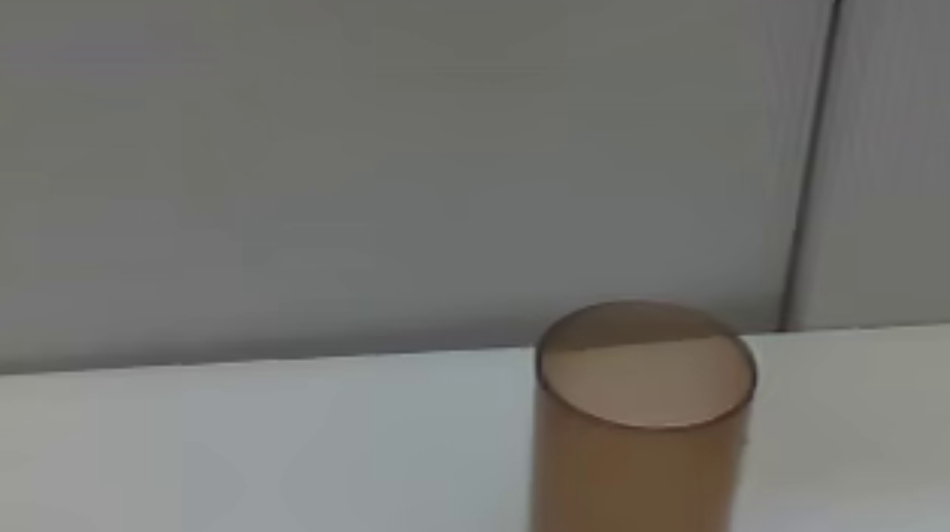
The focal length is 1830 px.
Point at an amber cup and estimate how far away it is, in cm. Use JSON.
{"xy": [642, 476], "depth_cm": 53.5}
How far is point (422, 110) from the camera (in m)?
0.657
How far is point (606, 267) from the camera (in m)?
0.712
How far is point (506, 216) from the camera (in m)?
0.689
